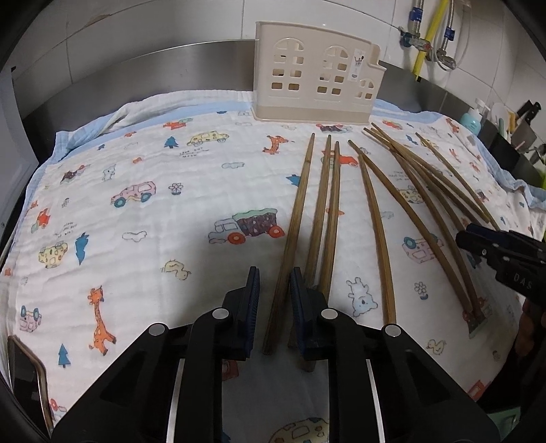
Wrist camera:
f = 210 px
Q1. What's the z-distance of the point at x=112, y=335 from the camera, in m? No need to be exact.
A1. 0.09 metres

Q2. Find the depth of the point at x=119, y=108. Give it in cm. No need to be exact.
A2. 25 centimetres

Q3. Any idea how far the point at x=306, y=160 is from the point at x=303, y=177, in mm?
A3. 29 millimetres

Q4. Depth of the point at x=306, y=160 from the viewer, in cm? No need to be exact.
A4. 21 centimetres

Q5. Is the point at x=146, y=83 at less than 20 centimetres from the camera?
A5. no

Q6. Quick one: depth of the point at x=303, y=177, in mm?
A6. 191 millimetres

